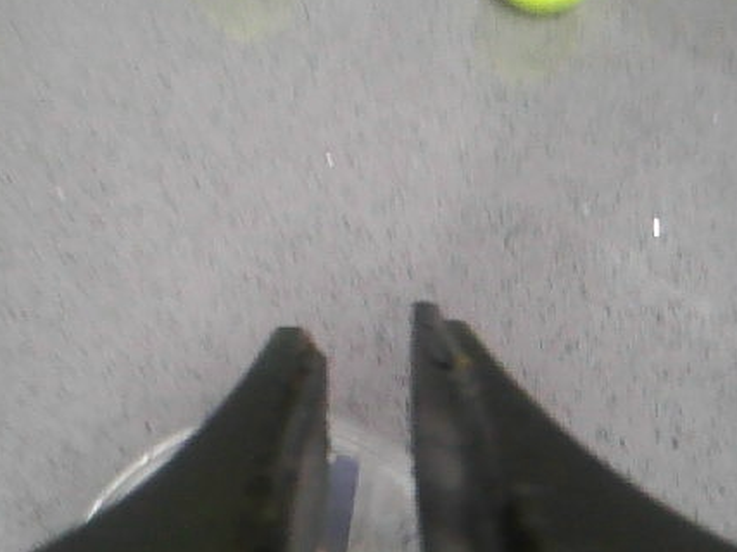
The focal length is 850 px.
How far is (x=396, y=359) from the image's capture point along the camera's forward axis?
1.279 feet

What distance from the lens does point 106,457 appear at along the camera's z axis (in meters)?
0.364

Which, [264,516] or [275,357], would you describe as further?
[275,357]

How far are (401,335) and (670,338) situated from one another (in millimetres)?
124

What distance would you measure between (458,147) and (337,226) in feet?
0.265

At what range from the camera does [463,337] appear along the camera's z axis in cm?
10.7

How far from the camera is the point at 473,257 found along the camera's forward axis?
0.416 metres

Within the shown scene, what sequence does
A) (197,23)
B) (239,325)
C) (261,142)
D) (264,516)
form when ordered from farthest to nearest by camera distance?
(197,23) > (261,142) > (239,325) > (264,516)

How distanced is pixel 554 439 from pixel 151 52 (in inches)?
16.97

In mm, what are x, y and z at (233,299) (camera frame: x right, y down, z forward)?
(-63, 11, 400)

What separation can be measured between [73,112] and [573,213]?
0.873 feet

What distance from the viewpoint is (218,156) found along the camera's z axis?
0.437 m

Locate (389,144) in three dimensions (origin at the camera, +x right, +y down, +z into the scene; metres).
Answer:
(0.011, -0.070, 0.446)

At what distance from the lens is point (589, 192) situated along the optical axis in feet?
1.433

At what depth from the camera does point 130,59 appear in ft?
1.520

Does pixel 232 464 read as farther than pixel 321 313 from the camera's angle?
No

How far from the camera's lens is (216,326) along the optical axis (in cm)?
39.3

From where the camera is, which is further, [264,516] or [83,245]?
[83,245]

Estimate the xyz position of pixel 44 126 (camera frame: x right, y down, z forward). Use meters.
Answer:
(-0.169, -0.078, 0.440)

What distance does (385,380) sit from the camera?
38.5 centimetres

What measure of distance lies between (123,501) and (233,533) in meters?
0.012

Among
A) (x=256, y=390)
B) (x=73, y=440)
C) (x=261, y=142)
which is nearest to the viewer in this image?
(x=256, y=390)

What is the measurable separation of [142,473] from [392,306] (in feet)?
0.427
